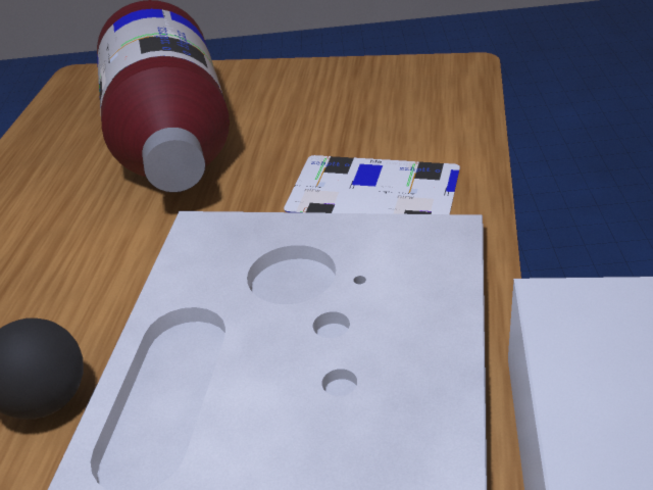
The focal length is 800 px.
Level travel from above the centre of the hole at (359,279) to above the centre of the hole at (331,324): 3.0cm
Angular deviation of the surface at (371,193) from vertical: 90 deg
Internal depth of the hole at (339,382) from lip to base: 0.6cm
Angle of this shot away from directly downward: 51 deg
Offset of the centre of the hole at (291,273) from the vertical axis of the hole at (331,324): 3.9cm
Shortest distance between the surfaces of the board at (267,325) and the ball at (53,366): 0.7cm
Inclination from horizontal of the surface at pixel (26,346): 24 deg
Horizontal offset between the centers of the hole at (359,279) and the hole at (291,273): 3.2cm
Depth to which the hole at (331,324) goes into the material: 0.7cm
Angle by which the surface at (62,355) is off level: 62 deg
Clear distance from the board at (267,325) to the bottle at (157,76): 1.0cm
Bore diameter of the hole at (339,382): 1.4cm
